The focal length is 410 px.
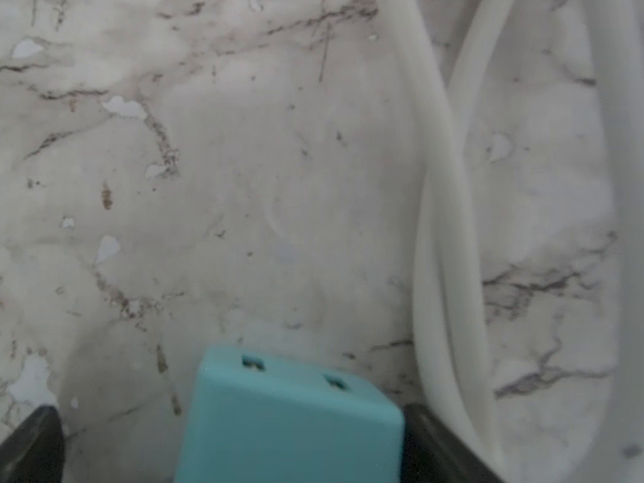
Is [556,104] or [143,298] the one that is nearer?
[143,298]

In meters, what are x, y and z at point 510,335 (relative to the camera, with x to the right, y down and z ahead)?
(0.043, 0.020, 0.118)

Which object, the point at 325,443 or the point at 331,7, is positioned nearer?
the point at 325,443

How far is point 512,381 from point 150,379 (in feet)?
0.287

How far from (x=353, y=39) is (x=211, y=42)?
0.121ft

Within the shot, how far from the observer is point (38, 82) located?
8.8 cm

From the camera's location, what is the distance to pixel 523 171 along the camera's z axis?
11.9 centimetres

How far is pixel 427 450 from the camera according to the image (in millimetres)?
94

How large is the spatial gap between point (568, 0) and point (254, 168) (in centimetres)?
9.3

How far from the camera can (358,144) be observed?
0.357 ft

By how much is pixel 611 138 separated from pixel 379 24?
6.5 centimetres

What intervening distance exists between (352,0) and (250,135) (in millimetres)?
43

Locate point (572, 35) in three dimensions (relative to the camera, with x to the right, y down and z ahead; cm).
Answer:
(6.3, -5.1, 12.3)

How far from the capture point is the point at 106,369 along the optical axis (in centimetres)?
9.3

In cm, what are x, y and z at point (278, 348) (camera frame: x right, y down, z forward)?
(-1.1, 2.4, 10.4)

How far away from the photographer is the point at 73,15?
0.296 feet

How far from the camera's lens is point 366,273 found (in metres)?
0.109

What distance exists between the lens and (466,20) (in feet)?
0.380

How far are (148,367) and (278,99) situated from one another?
0.230ft

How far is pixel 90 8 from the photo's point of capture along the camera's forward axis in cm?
9.1

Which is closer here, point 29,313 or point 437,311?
point 29,313
